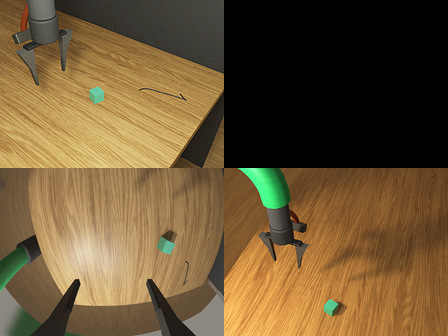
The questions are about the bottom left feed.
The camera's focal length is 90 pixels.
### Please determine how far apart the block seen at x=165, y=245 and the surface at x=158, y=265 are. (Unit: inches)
3.4 in

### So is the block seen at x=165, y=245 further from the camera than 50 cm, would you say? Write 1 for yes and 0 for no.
0

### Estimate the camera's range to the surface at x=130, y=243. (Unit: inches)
9.3 in

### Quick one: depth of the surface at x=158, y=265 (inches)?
10.5 in

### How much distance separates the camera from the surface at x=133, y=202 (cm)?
18.9 cm

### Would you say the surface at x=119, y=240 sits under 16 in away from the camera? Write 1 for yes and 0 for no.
1

